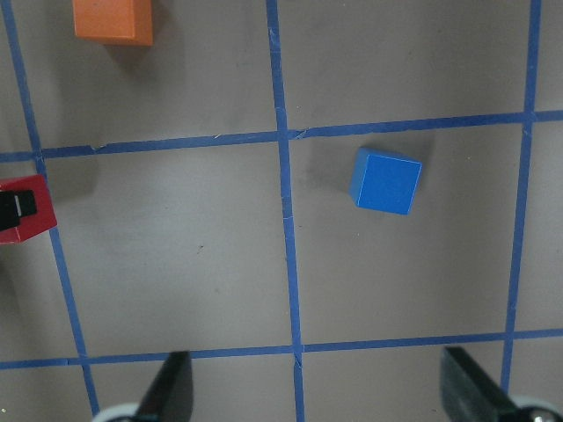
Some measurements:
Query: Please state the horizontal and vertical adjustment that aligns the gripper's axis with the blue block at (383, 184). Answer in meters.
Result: 0.076 m right and 0.059 m up
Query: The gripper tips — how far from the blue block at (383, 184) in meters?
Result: 0.228 m
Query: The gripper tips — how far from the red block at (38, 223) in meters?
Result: 0.308 m
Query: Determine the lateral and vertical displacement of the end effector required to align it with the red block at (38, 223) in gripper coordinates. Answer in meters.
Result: 0.229 m left and 0.024 m up
